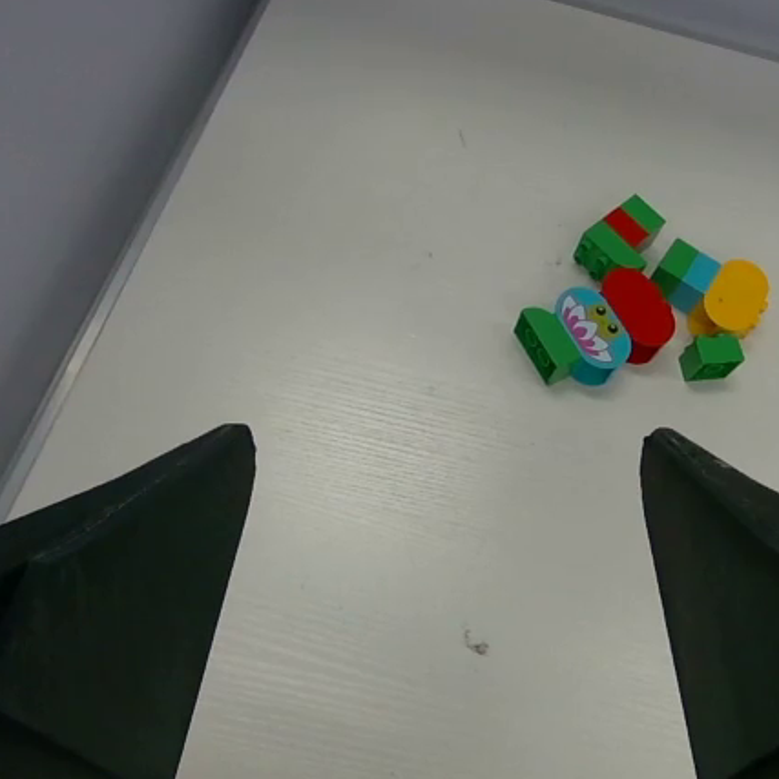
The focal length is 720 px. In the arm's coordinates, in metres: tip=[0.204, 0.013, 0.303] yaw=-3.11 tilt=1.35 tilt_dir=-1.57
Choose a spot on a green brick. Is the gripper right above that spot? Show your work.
Green brick: at (714, 356)
Spot straight below the gripper: (393, 614)
Gap right in the picture: about 0.205 m
Gap up in the picture: about 0.164 m
Picture right, in the arm's axes = (cos(yaw), sin(yaw)) = (cos(-3.11), sin(-3.11)) = (-1.000, -0.032)
Picture up, in the arm's axes = (-sin(yaw), cos(yaw)) = (0.032, -1.000)
Move = gap right * picture right + gap up * picture up = 0.205 * (-1.000, -0.032) + 0.164 * (0.032, -1.000) = (-0.200, -0.171) m
Goal = tip + move = (0.204, 0.013) + (-0.200, -0.171) = (0.004, -0.158) m
Length of the move = sqrt((-0.200)^2 + (-0.171)^2) = 0.263 m
Lined up (within 0.02 m)? 0.263 >= 0.02, so no
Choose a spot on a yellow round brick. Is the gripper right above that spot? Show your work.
Yellow round brick: at (737, 294)
Spot straight below the gripper: (393, 614)
Gap right in the picture: about 0.230 m
Gap up in the picture: about 0.214 m
Picture right, in the arm's axes = (cos(yaw), sin(yaw)) = (cos(-3.11), sin(-3.11)) = (-1.000, -0.032)
Picture up, in the arm's axes = (-sin(yaw), cos(yaw)) = (0.032, -1.000)
Move = gap right * picture right + gap up * picture up = 0.230 * (-1.000, -0.032) + 0.214 * (0.032, -1.000) = (-0.223, -0.221) m
Goal = tip + move = (0.204, 0.013) + (-0.223, -0.221) = (-0.019, -0.208) m
Length of the move = sqrt((-0.223)^2 + (-0.221)^2) = 0.314 m
Lined up (within 0.02 m)? 0.314 >= 0.02, so no
